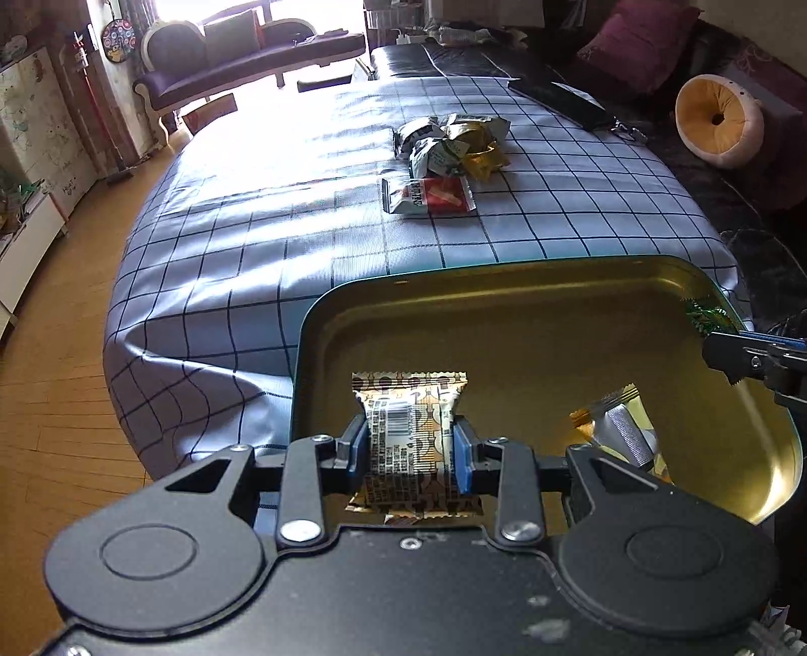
<question>Suppose a cable pulls the red-and-white snack packet @ (421,197) and the beige packet @ (407,408) toward the lens at the same speed. Does the red-and-white snack packet @ (421,197) arrive first?</question>
<answer>No.</answer>
<question>Does a band rising from the image's bottom edge touch the red-and-white snack packet @ (421,197) before it touches the beige packet @ (407,408)?</question>
<answer>No.</answer>
